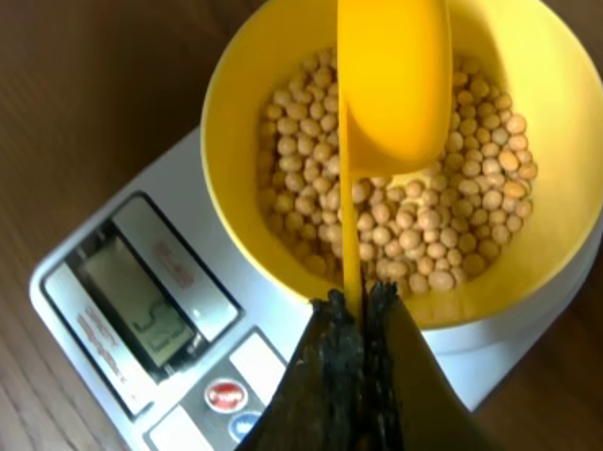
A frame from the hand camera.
- Would shoving the bowl located at x=507, y=30 rightward bring it closer to the middle of the picture?
= no
- Looking at a transparency of this image from its reverse side, is the scale located at x=175, y=326 to the right or left?
= right
- Is the bowl located at x=507, y=30 closer to the right or left edge of the photo?
= right
